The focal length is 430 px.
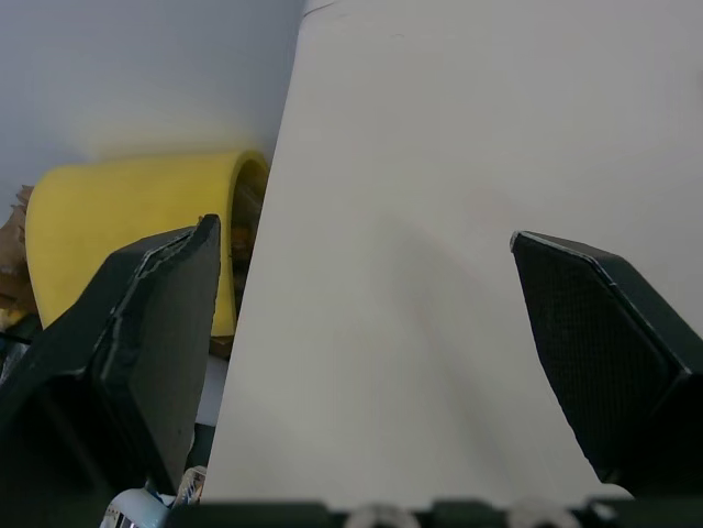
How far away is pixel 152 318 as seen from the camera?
0.199 ft

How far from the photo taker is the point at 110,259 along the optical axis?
0.069m

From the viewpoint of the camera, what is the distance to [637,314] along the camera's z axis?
61 mm

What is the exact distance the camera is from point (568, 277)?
7.7 centimetres

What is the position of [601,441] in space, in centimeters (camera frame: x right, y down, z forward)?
(4.1, 2.9, 6.9)

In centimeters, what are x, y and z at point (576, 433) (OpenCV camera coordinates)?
(4.0, 3.0, 7.6)

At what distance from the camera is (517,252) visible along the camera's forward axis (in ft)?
0.324

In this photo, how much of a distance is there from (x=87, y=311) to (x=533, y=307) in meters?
0.082

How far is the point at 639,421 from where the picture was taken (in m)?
0.061

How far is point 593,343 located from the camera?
0.070 meters

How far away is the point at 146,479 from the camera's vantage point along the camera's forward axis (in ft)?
0.215

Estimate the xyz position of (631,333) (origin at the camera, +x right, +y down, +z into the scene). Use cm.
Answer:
(4.0, 1.0, 6.2)

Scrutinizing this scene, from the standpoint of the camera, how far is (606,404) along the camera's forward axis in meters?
0.068

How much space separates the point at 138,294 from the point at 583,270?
7.0cm
